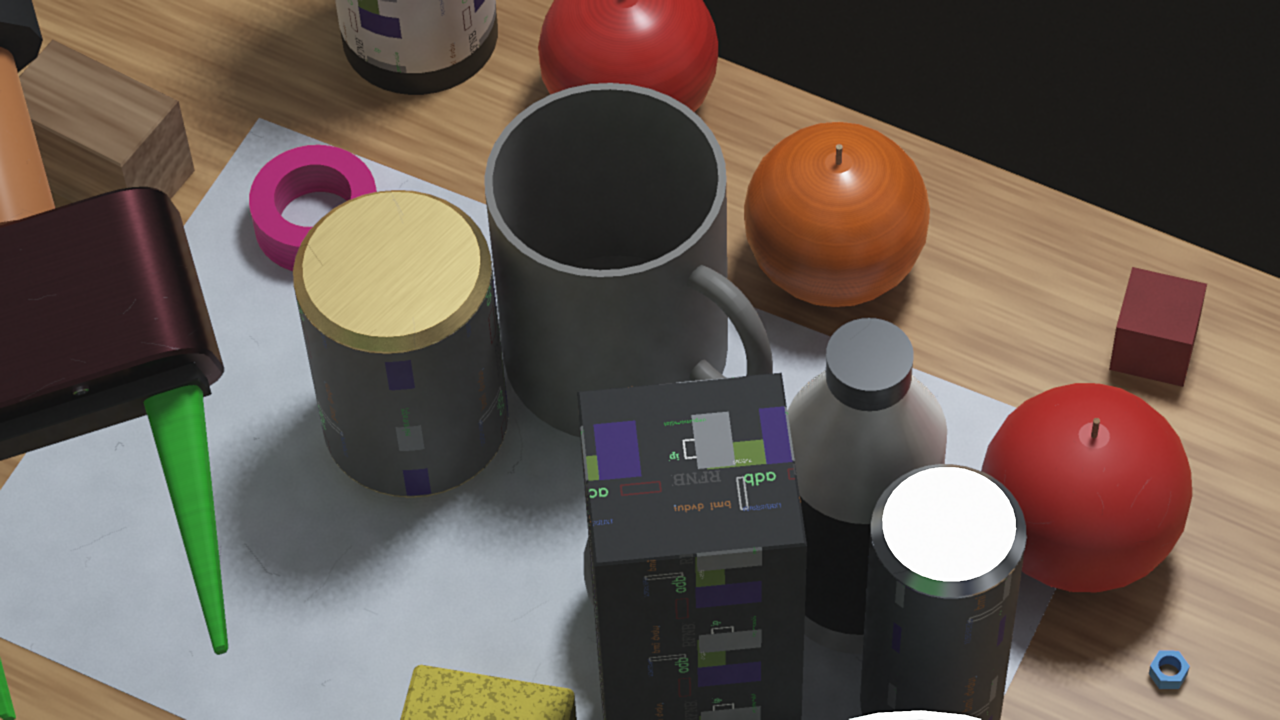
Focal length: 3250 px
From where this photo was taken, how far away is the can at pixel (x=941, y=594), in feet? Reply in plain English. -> Along the camera's viewing axis, the can at pixel (x=941, y=594) is 3.6 ft out.
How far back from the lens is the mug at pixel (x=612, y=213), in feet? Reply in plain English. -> The z-distance from the camera to the mug at pixel (x=612, y=213) is 4.3 ft.
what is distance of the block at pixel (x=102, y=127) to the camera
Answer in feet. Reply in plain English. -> Measured from the camera, the block at pixel (x=102, y=127) is 4.3 ft away.
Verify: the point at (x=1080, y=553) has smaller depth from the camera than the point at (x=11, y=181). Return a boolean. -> false
